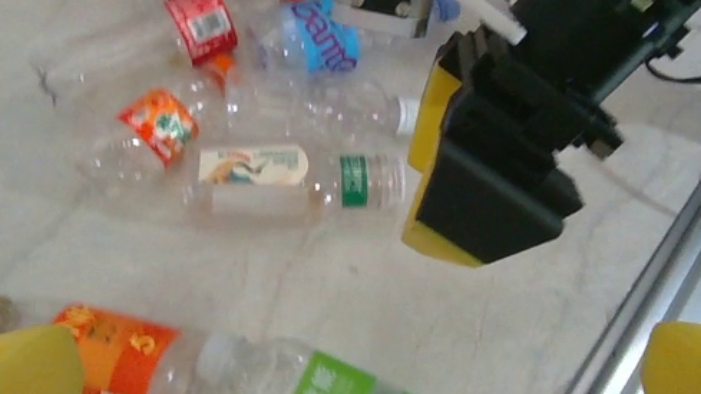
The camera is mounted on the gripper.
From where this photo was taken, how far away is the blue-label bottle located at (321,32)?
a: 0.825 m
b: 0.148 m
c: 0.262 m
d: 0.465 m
d
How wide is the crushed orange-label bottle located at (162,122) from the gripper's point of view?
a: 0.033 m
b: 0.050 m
b
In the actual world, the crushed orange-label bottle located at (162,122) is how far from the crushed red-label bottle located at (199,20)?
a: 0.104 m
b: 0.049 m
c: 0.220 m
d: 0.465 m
a
